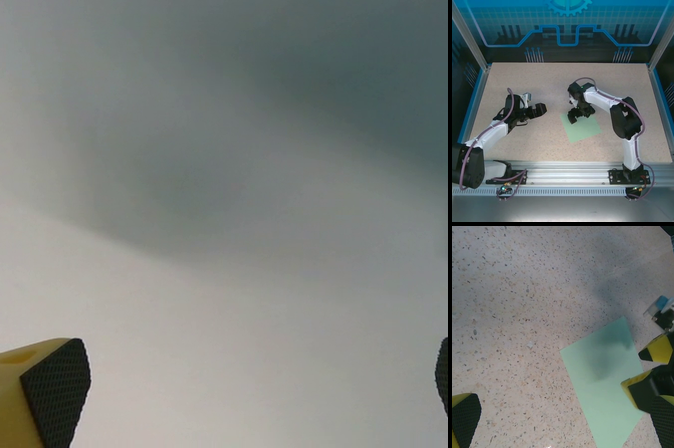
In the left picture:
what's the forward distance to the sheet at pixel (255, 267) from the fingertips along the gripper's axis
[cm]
About 3.0 centimeters
